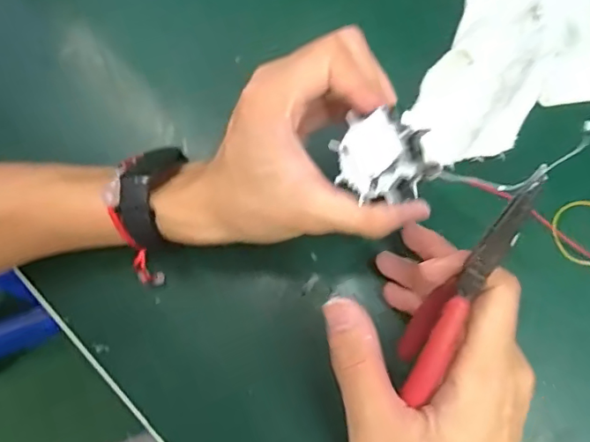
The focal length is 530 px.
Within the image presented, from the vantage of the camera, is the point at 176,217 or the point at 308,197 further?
the point at 176,217

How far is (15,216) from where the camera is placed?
0.32m

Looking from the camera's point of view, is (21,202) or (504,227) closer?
(504,227)

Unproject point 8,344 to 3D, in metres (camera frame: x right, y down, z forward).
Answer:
(-0.472, 0.206, 0.981)

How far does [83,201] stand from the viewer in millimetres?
317

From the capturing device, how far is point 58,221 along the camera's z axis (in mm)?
322

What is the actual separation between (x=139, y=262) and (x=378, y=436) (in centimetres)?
17.8

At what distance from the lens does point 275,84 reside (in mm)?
239

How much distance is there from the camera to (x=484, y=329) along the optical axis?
0.21 m

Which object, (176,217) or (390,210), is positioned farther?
(176,217)

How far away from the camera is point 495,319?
0.21 m

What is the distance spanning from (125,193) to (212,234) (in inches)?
1.85

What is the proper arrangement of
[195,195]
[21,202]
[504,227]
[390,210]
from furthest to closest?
[21,202], [195,195], [390,210], [504,227]

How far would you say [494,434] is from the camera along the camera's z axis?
7.82 inches

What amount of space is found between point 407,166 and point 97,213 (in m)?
0.19

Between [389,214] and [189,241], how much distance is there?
11.3 cm

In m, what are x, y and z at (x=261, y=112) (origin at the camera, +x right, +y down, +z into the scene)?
(-0.014, -0.050, 0.247)

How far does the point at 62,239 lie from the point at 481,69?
0.28 meters

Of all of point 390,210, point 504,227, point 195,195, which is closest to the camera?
point 504,227

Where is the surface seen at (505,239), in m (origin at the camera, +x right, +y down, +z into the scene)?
(0.080, 0.007, 0.192)

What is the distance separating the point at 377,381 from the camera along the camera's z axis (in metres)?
0.20

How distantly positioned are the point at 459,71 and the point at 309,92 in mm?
153

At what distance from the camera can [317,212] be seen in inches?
9.90
